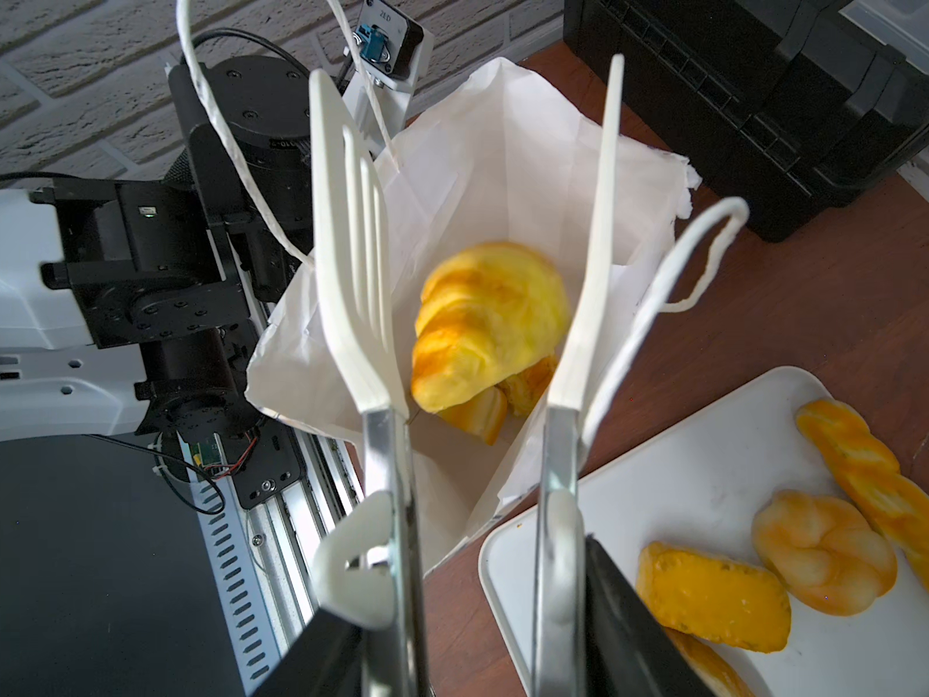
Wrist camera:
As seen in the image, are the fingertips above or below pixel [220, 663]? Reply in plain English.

The fingertips appear above pixel [220, 663] in the image.

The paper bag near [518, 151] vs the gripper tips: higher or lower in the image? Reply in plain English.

In the image, the paper bag near [518, 151] appears higher than the gripper tips.

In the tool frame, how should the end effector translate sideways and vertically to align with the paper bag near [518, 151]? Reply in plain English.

The sideways and vertical offset from the gripper's axis to the paper bag near [518, 151] is 1.9cm to the right and 7.8cm up.

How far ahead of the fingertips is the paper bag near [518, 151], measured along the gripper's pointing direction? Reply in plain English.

The approach depth from the fingertips to the paper bag near [518, 151] is about 19.4cm.

